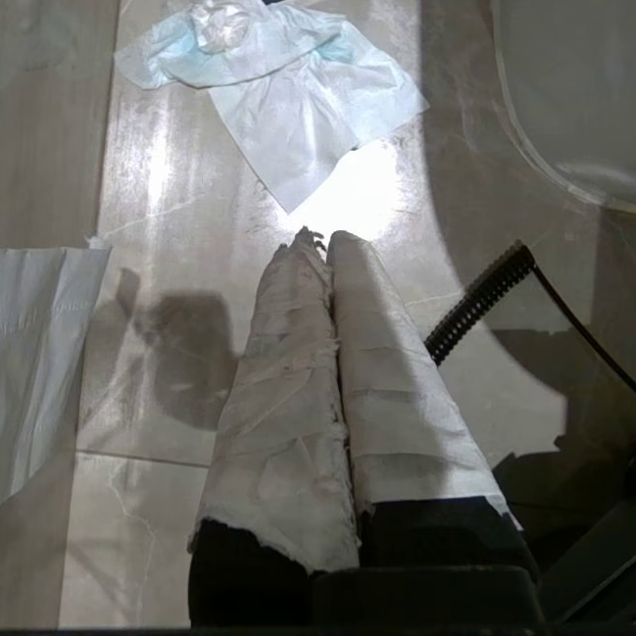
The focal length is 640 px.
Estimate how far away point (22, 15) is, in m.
0.389
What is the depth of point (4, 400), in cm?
19.9
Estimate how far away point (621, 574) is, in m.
0.371
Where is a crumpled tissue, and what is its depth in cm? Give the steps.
Pixel: (280, 98)
Edge pixels: (191, 11), (355, 148)
Span in pixels = sqrt((355 - 191)**2 + (148 - 11)**2) = 214 px
Actual span ~ 19.1 cm
Depth = focal length * actual span / span in pixels = 640 * 19.1 / 214 = 57.1 cm
